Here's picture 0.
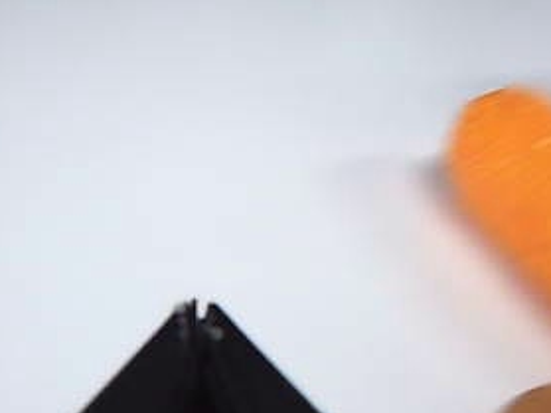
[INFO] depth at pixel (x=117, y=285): 0.290 m
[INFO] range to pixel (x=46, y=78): 0.383 m
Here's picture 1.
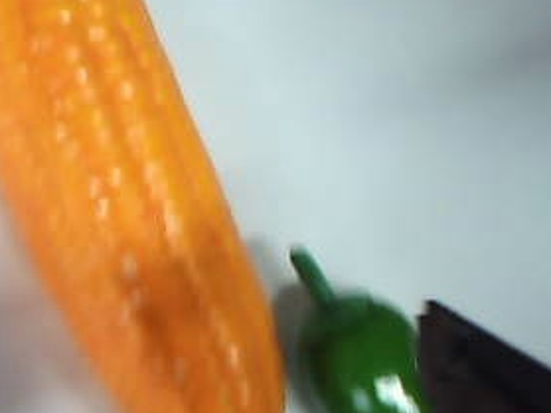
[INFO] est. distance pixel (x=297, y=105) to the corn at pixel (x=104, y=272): 0.094 m
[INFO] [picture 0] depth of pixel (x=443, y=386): 0.284 m
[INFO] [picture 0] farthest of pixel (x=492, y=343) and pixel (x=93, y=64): Pixel (x=93, y=64)
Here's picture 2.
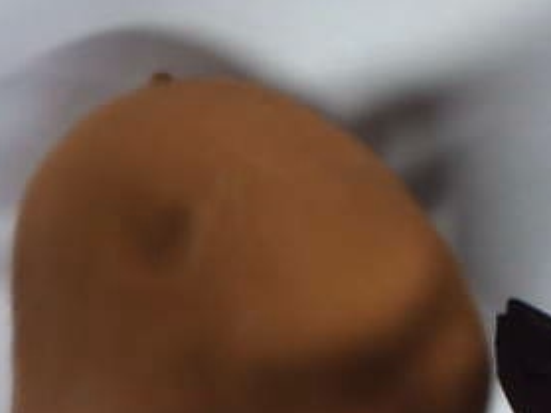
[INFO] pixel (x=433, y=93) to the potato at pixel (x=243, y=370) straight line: 0.081 m
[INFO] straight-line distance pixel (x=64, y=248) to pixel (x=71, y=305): 0.008 m
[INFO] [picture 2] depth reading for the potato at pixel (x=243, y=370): 0.105 m
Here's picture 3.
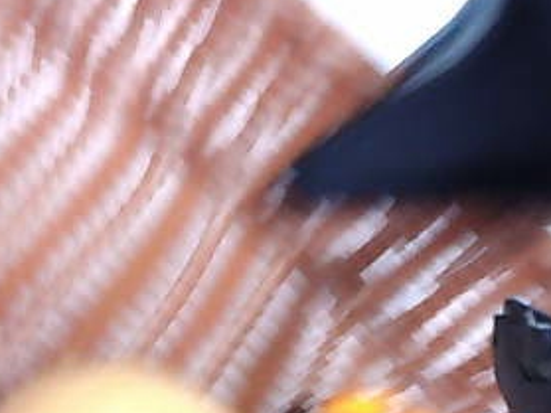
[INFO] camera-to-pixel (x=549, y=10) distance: 0.199 m
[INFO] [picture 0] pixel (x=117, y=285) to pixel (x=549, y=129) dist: 0.161 m
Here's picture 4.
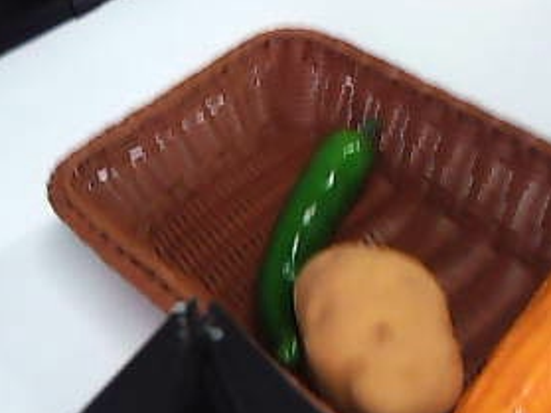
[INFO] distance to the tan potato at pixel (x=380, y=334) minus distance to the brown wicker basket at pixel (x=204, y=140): -0.133 m
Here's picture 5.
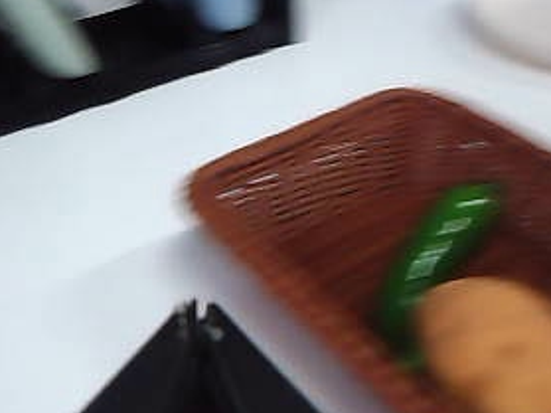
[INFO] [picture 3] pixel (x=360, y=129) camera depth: 0.216 m
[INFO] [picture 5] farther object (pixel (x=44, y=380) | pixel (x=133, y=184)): Pixel (x=133, y=184)
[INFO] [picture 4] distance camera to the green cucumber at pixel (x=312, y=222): 0.442 m
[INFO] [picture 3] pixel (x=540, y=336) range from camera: 0.114 m
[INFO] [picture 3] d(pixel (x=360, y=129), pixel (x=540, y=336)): 0.108 m
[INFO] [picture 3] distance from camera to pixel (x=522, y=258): 0.246 m
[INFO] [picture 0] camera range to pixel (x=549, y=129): 0.325 m
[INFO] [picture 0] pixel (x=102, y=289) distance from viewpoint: 0.287 m
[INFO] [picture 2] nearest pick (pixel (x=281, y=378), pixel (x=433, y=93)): Pixel (x=281, y=378)
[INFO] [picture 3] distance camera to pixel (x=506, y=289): 0.250 m
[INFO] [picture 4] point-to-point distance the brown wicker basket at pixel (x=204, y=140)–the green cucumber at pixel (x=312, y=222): 0.092 m
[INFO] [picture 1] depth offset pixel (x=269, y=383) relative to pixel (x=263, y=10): -0.062 m
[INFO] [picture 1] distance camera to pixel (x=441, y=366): 0.125 m
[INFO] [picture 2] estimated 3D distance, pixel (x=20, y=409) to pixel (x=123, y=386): 0.021 m
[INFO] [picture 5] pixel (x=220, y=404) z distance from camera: 0.100 m
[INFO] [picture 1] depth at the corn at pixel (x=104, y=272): 0.188 m
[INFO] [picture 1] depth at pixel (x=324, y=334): 0.220 m
